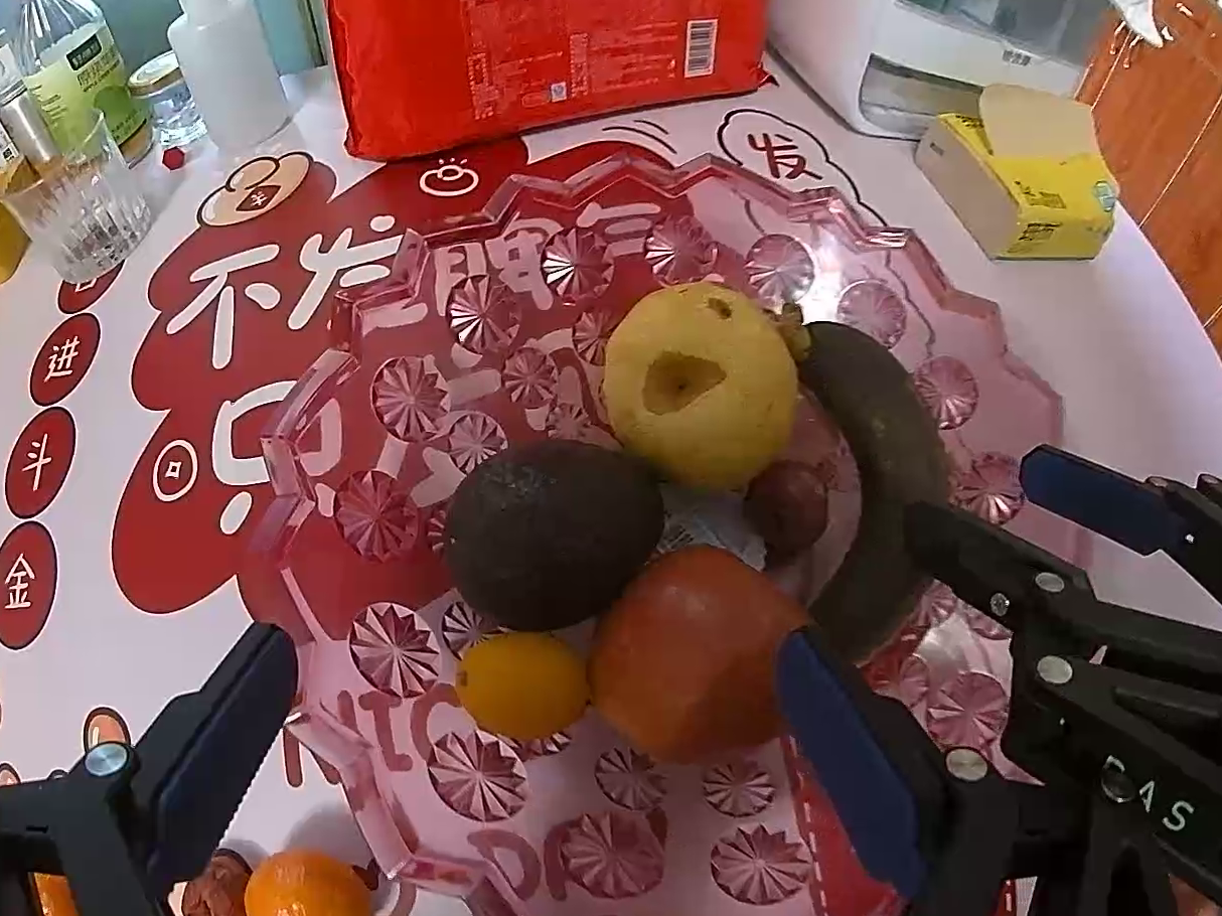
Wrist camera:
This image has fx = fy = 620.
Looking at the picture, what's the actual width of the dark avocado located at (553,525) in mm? 64
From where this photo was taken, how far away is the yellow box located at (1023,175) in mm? 261
